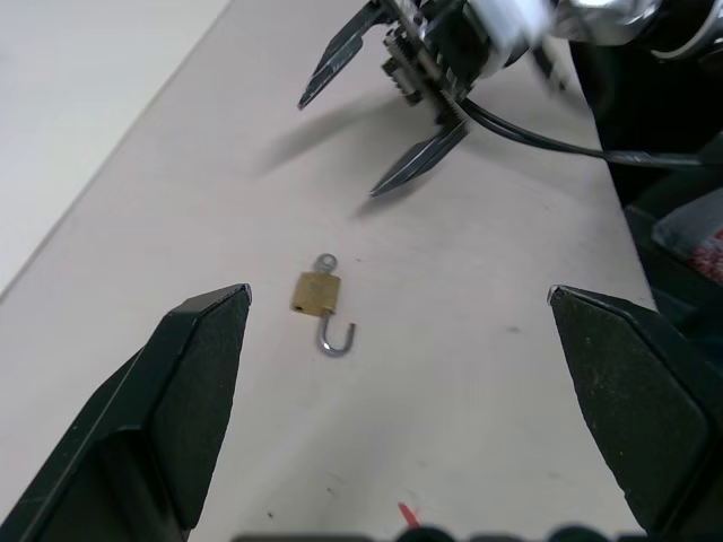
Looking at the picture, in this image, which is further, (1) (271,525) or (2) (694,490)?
(1) (271,525)

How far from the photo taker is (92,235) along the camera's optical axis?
24.0 centimetres

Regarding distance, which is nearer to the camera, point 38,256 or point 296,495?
point 296,495

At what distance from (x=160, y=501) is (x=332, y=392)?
15.2 cm

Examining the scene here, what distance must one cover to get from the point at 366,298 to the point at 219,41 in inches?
11.27

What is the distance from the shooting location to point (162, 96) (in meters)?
0.324

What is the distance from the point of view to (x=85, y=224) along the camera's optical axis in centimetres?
24.4

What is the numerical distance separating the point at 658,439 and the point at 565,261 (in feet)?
0.823

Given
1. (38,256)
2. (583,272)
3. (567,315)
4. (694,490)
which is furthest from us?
(583,272)

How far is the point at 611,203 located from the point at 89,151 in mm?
373

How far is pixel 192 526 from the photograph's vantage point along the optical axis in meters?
0.070

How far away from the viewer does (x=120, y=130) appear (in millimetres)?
294

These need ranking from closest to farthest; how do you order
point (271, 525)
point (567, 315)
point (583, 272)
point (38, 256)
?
point (567, 315), point (271, 525), point (38, 256), point (583, 272)

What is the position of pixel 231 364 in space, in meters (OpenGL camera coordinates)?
(-0.026, -0.018, -0.090)

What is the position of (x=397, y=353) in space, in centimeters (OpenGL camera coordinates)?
(1.9, -4.2, -23.4)

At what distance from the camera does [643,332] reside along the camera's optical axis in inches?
2.88

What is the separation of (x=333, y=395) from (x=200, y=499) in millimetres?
141

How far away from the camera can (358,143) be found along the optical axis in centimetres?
33.1

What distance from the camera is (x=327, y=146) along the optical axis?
32.4cm

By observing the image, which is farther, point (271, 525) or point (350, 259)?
point (350, 259)

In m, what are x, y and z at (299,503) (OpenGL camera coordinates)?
(-0.025, -0.094, -0.180)

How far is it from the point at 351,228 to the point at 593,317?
204 mm

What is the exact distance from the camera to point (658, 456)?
6.7cm
